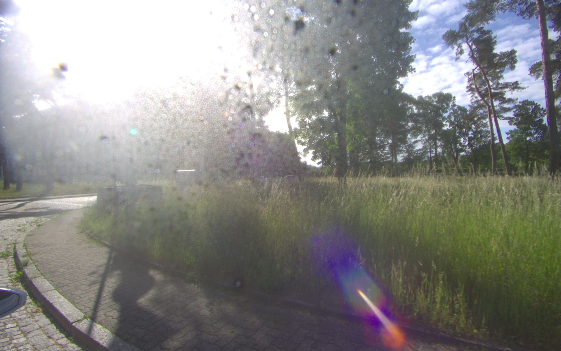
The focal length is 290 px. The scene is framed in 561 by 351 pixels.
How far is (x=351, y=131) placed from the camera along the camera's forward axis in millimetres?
20013

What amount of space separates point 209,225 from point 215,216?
179mm

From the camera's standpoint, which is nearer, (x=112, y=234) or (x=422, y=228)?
(x=422, y=228)

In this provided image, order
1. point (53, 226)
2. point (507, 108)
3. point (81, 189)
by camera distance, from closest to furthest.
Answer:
point (53, 226) < point (81, 189) < point (507, 108)

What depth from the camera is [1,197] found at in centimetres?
2164

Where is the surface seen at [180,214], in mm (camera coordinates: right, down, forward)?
(-2142, 694, 6095)

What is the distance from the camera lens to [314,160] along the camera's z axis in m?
20.4

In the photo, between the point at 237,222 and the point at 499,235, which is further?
the point at 237,222

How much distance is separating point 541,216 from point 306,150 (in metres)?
15.7

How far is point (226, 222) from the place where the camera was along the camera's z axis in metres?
4.46

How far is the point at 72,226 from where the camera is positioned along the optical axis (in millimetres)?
8651

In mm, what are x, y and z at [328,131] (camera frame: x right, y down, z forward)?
(3228, -3193, 19315)

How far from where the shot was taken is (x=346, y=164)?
1839cm

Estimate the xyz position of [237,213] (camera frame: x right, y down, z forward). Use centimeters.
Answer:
(-77, 55, 508)

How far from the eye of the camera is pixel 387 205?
16.5ft

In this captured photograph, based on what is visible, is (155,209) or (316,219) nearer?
(316,219)

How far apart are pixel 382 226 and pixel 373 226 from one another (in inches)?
10.7

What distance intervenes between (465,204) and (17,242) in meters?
8.81

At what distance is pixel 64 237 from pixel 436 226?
318 inches

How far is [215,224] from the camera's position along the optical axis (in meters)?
4.76

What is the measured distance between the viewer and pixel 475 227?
317cm

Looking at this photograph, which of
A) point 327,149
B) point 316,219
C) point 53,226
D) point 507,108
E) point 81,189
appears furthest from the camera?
point 507,108

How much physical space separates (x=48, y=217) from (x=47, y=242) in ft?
22.3
